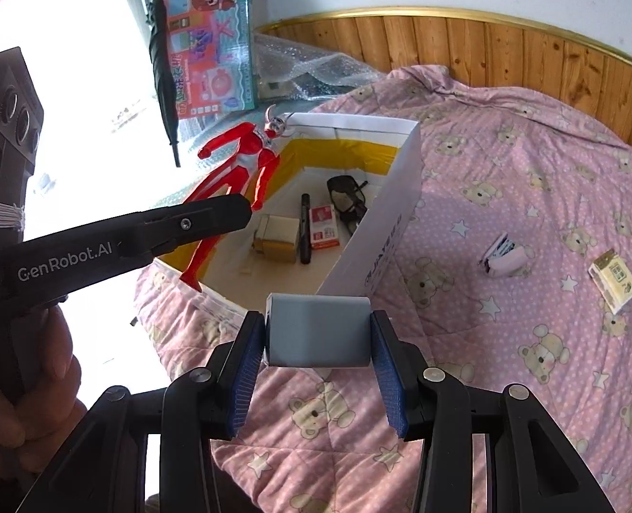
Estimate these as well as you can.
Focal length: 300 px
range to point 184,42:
67 centimetres
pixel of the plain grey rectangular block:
317,332
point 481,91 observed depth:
51 centimetres
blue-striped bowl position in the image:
not in the image
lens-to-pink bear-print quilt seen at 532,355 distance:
23 centimetres
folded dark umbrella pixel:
164,69
